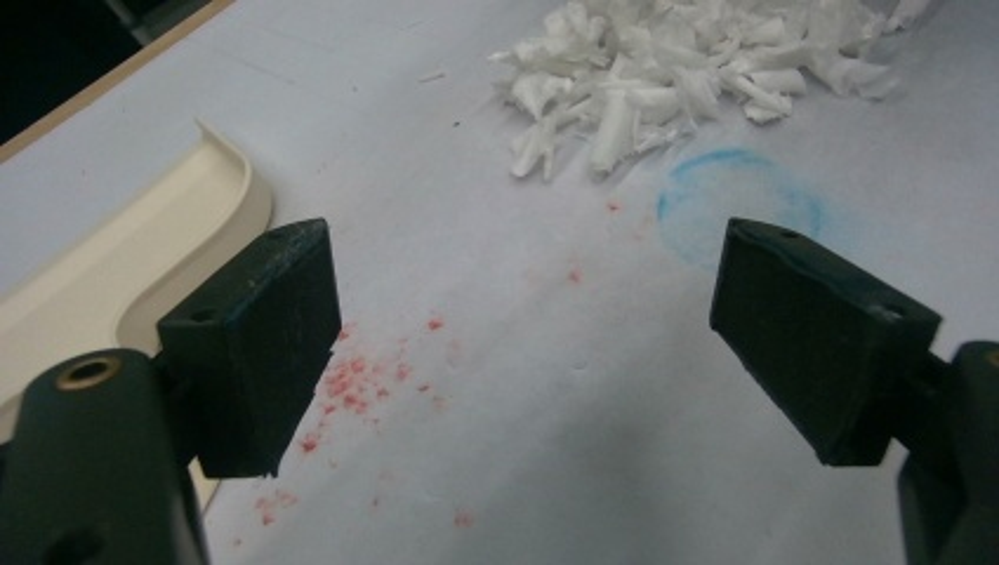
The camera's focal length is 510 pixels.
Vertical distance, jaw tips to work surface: 4.5 centimetres
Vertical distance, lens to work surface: 12.9 centimetres
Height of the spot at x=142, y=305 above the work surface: 1.7 centimetres
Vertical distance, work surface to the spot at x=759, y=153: 0.0 centimetres
